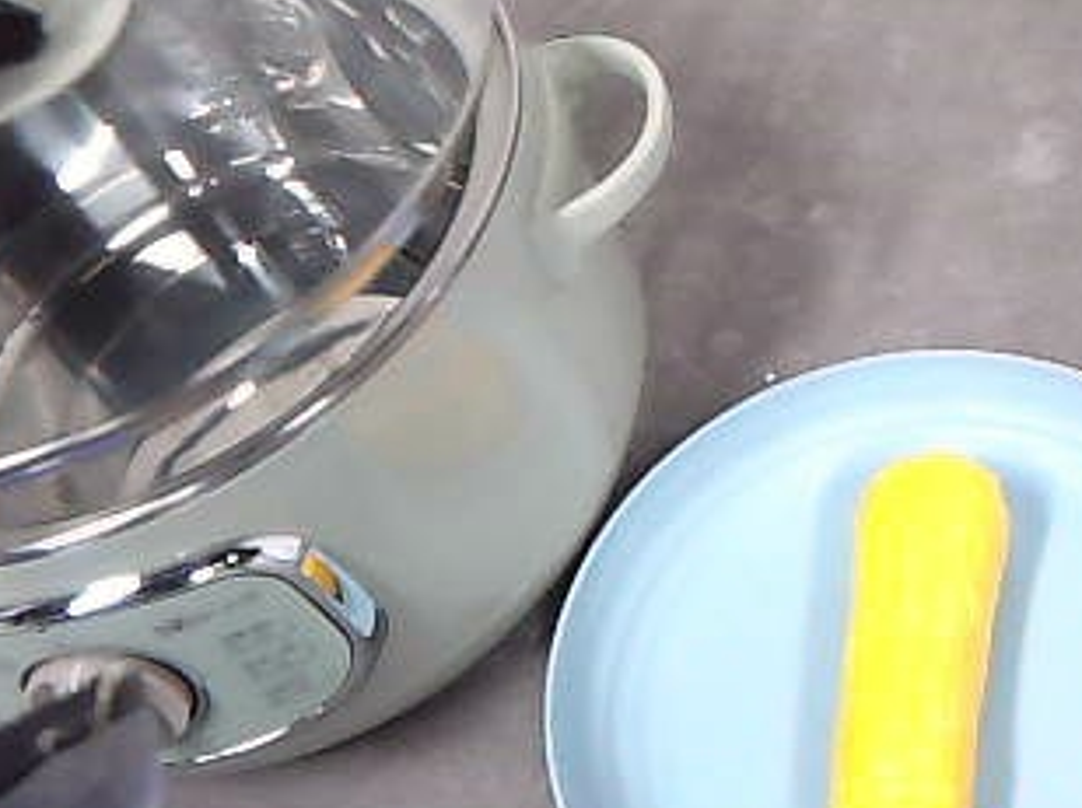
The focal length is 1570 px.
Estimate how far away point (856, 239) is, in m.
0.536
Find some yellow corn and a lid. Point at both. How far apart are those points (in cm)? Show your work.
Yellow corn: pixel (933, 515), depth ~ 41.9 cm
Lid: pixel (22, 292), depth ~ 49.4 cm
Offset across the image ~ 28.1 cm
Depth offset = 49.4 - 41.9 = 7.5 cm
Total distance = sqrt(offset across the image**2 + depth offset**2) = sqrt(28.1**2 + 7.5**2) = 29.1 cm
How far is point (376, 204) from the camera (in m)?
0.509
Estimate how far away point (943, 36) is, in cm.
58.1
